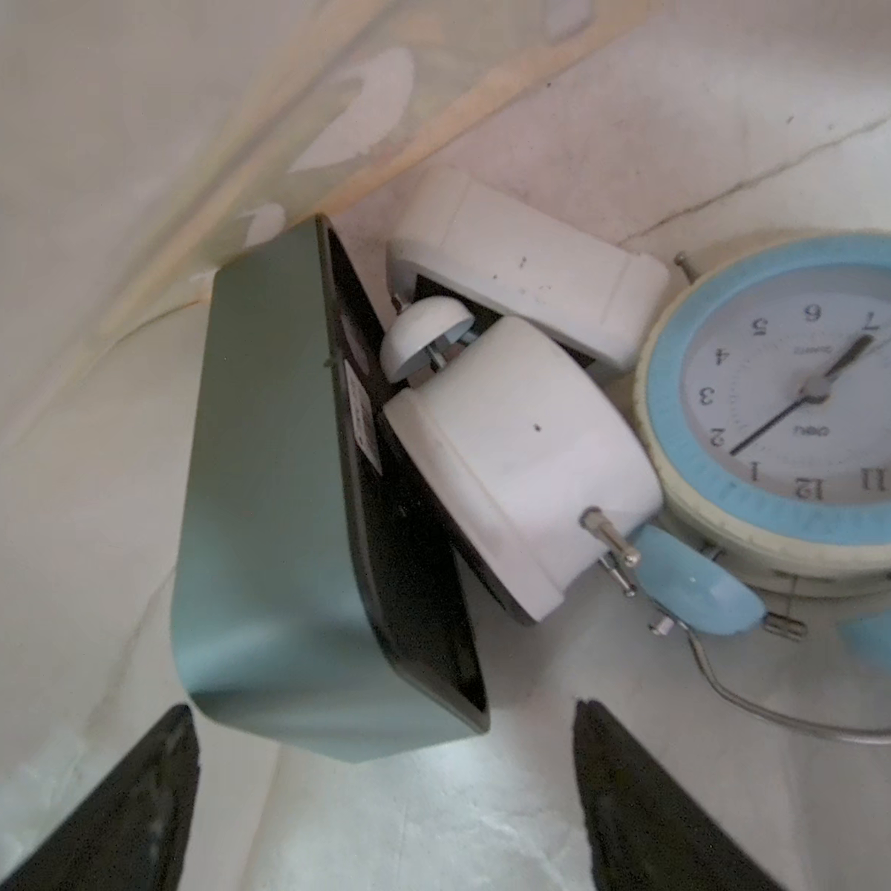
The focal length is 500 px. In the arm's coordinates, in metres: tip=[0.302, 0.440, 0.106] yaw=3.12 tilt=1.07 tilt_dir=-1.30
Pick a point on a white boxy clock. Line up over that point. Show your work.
White boxy clock: pixel (520, 263)
Spot straight below the gripper: (498, 745)
Error right in the image ≈ 0.038 m
Error up in the image ≈ 0.118 m
Image right, in the arm's axes = (cos(yaw), sin(yaw)) = (cos(3.12), sin(3.12)) = (-1.000, 0.022)
Image up, in the arm's axes = (-sin(yaw), cos(yaw)) = (-0.022, -1.000)
Move = error right × image right + error up × image up = 0.038 × (-1.000, 0.022) + 0.118 × (-0.022, -1.000) = (-0.041, -0.117) m
Target = tip + move = (0.302, 0.440) + (-0.041, -0.117) = (0.261, 0.323) m
Length of the move = √((-0.041)² + (-0.117)²) = 0.124 m
Lined up before the move (within 0.02 m)? 0.124 ≥ 0.02, so no
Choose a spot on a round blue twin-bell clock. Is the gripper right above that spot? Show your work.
Round blue twin-bell clock: pixel (843, 386)
Spot straight below the gripper: (498, 745)
Error right in the image ≈ 0.105 m
Error up in the image ≈ 0.070 m
Image right, in the arm's axes = (cos(yaw), sin(yaw)) = (cos(3.12), sin(3.12)) = (-1.000, 0.022)
Image up, in the arm's axes = (-sin(yaw), cos(yaw)) = (-0.022, -1.000)
Move = error right × image right + error up × image up = 0.105 × (-1.000, 0.022) + 0.070 × (-0.022, -1.000) = (-0.107, -0.068) m
Target = tip + move = (0.302, 0.440) + (-0.107, -0.068) = (0.195, 0.372) m
Length of the move = √((-0.107)² + (-0.068)²) = 0.127 m
Lined up (within 0.02 m)? 0.127 ≥ 0.02, so no
